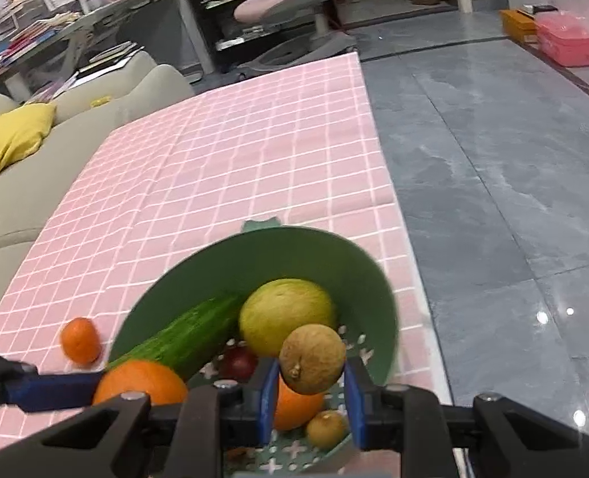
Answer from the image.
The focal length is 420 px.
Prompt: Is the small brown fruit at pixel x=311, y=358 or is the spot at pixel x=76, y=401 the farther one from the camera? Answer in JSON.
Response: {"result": "spot at pixel x=76, y=401"}

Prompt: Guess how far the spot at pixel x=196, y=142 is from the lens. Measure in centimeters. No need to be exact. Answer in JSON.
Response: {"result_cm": 71}

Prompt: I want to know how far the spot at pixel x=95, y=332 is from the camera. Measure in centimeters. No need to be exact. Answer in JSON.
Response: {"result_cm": 38}

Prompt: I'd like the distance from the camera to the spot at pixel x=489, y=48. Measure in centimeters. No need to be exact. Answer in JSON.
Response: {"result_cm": 177}

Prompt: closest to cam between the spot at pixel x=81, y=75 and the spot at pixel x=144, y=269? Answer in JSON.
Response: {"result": "spot at pixel x=144, y=269"}

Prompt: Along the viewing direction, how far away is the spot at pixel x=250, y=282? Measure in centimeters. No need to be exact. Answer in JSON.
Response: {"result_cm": 33}

